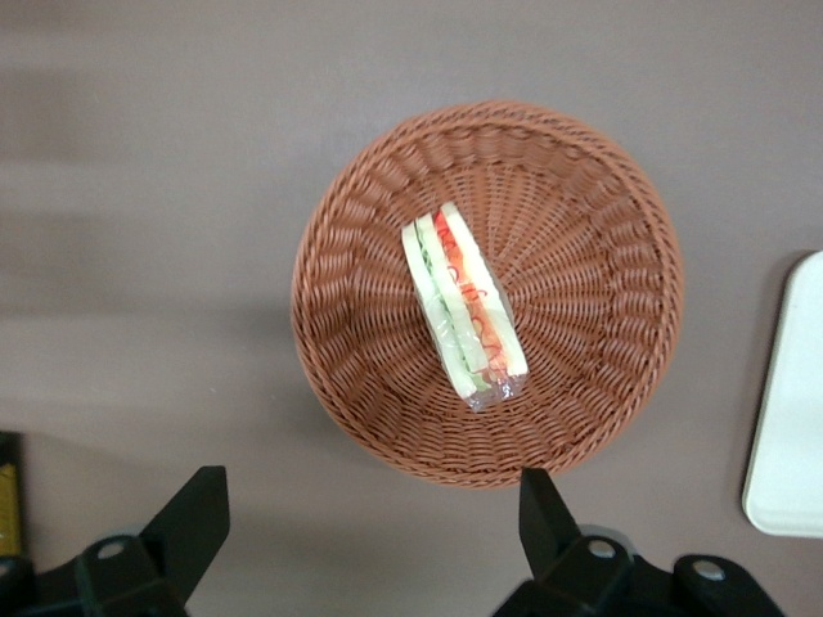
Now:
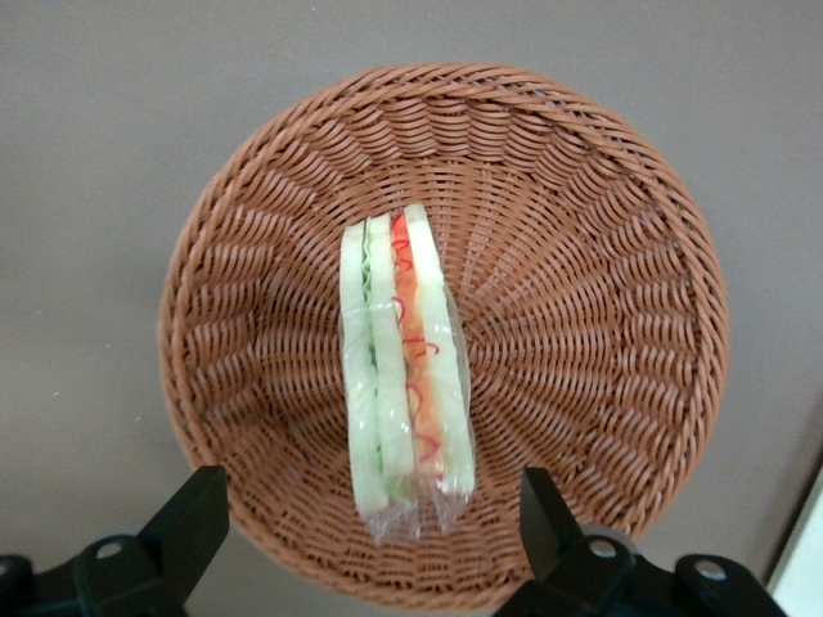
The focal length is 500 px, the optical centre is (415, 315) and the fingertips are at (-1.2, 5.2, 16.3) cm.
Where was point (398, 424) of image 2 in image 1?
[473, 338]
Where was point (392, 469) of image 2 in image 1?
[475, 367]
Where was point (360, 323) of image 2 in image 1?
[431, 287]
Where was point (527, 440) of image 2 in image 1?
[556, 354]
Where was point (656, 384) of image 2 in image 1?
[639, 294]
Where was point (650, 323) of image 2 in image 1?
[625, 252]
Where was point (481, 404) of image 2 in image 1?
[518, 334]
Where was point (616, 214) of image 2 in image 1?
[586, 181]
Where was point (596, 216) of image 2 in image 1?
[572, 185]
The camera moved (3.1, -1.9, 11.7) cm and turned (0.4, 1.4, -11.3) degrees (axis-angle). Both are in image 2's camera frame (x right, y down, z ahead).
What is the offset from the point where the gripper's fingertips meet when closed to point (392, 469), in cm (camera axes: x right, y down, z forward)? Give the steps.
Match in image 1: (475, 367)
Lens distortion: small
With the camera's turn undone = (475, 367) rotated by (-0.4, -1.4, 11.3) degrees = (451, 380)
Disparity in y = 380 − 469 = -89 px
Pixels from centre = 380 − 315 = 65 px
Depth = (focal length × move down − pixels from centre × move ahead) / disparity = (500 × (-1.9) − 65 × 11.7) / (-89) = (-950 − 760.5) / (-89) = -1710.5 / (-89) = 19.2 cm
Right of the camera = (x − centre x) × depth / focal length = (392 − 415) × 19.2 / 500 = -0.9 cm
Down from the camera = (y − centre y) × depth / focal length = (469 − 315) × 19.2 / 500 = 5.9 cm
From the fingertips = (right, down, depth) − fingertips = (-0.9, 5.9, 19.2) − (-1.2, 5.2, 16.3) = (0.3, 0.7, 2.9) cm
Would closing now pinch that exact spot? no
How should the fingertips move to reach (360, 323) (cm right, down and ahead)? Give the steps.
Match in image 1: (431, 287)
Lens distortion: small
With the camera's turn undone = (431, 287) rotated by (-0.4, -1.4, 11.3) degrees = (424, 293)
Disparity in x = 424 − 360 = 64 px
Pixels from centre = 424 − 415 = 9 px
Depth = (focal length × move right − pixels from centre × move ahead) / disparity = (500 × 3.1 − 9 × 11.7) / 64 = (1550 − 105.3) / 64 = 1444.7 / 64 = 22.6 cm
Right of the camera = (x − centre x) × depth / focal length = (360 − 415) × 22.6 / 500 = -2.5 cm
Down from the camera = (y − centre y) × depth / focal length = (323 − 315) × 22.6 / 500 = 0.4 cm
From the fingertips = (right, down, depth) − fingertips = (-2.5, 0.4, 22.6) − (-1.2, 5.2, 16.3) = (-1.3, -4.8, 6.3) cm
Would closing now pinch that exact spot? no
